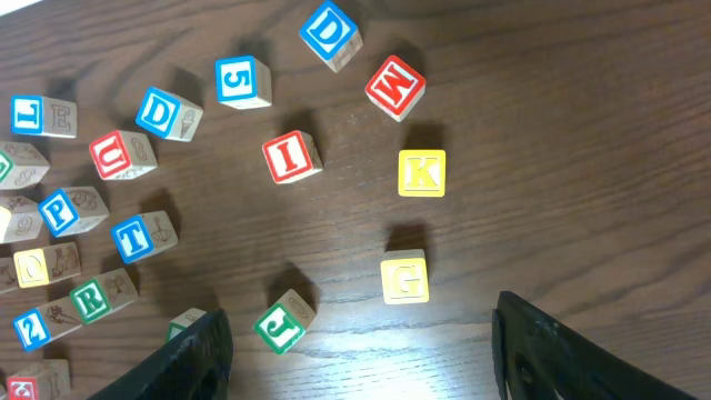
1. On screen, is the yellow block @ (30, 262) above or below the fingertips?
above
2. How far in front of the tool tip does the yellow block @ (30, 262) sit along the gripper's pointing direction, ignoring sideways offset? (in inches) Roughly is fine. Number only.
7
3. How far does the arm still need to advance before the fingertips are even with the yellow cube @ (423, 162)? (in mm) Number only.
152
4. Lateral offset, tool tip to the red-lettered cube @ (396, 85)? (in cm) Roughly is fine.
3 to the right
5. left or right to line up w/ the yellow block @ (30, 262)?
left
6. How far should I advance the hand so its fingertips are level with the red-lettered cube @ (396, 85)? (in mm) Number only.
173
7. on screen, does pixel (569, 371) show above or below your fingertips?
below
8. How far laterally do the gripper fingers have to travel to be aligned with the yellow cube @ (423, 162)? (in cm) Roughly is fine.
5 to the right
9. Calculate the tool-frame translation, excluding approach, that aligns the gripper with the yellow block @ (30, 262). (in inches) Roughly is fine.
10 to the left; 4 down
